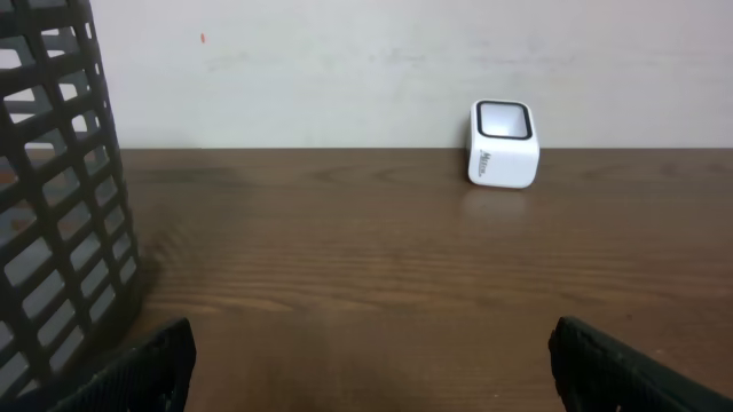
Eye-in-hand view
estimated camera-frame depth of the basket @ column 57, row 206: 0.20m
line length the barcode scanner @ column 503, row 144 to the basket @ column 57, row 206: 0.46m
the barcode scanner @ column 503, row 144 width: 0.09m
